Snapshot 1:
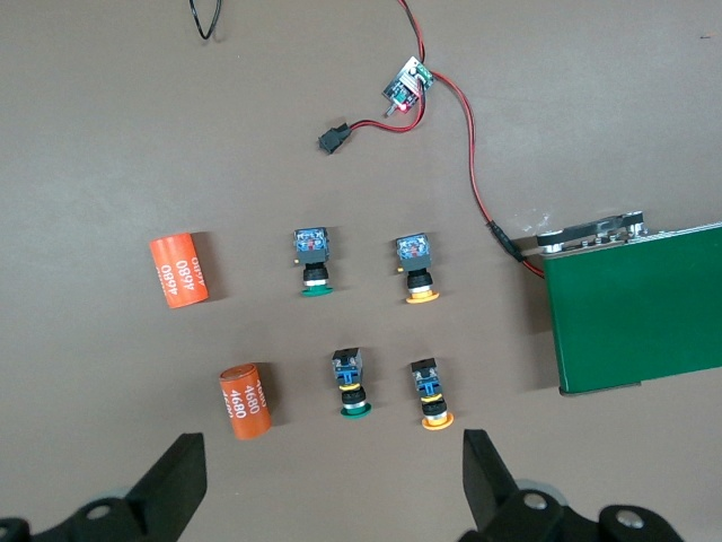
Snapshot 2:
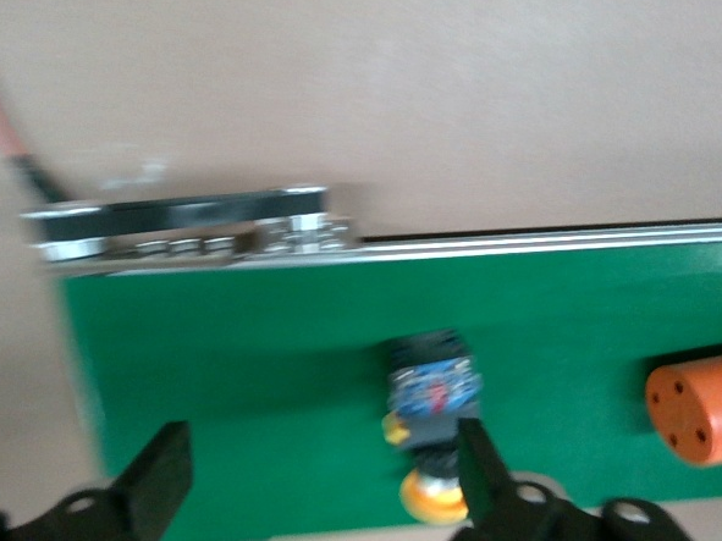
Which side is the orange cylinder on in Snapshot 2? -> right
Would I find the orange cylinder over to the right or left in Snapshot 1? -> left
